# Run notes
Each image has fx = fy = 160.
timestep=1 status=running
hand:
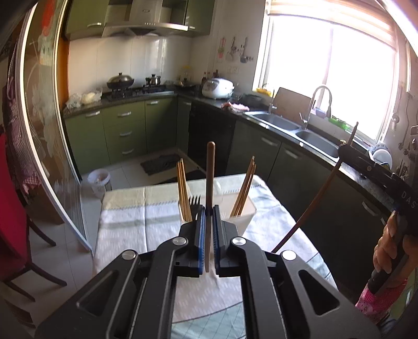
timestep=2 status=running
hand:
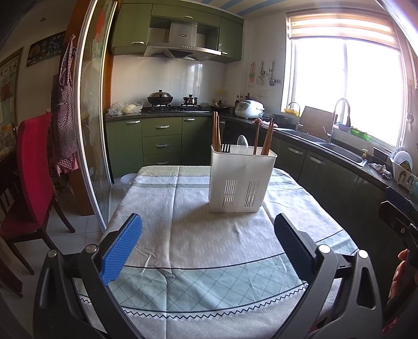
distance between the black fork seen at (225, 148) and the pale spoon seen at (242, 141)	4.7cm
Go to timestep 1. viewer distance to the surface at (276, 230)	43.6cm
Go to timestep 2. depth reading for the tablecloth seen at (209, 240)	30.9cm
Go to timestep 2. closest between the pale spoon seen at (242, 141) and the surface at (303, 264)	the surface at (303, 264)
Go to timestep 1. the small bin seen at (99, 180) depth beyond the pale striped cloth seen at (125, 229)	95.4cm
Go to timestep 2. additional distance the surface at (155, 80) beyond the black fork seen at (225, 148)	149.6cm
